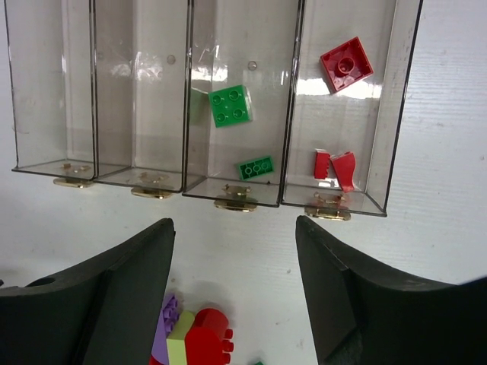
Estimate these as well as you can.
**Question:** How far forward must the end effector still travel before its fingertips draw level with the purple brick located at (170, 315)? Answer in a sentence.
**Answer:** In the pointing direction, the distance still to close between the jaws and the purple brick located at (170, 315) is 1.2 centimeters.

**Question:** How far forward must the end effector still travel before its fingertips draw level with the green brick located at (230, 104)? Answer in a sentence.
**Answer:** In the pointing direction, the distance still to close between the jaws and the green brick located at (230, 104) is 14.3 centimeters.

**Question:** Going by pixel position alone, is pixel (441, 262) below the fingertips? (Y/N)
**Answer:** Y.

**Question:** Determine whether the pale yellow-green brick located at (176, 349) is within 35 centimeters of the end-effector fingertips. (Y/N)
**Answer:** Y

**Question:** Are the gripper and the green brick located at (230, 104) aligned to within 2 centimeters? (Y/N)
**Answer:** N

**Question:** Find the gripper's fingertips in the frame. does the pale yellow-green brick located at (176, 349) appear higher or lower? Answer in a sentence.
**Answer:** In the frame, the pale yellow-green brick located at (176, 349) appears lower than the gripper's fingertips.

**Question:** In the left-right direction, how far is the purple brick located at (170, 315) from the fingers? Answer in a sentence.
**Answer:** The lateral move that lines the hand up with the purple brick located at (170, 315) is 7.1 centimeters left.

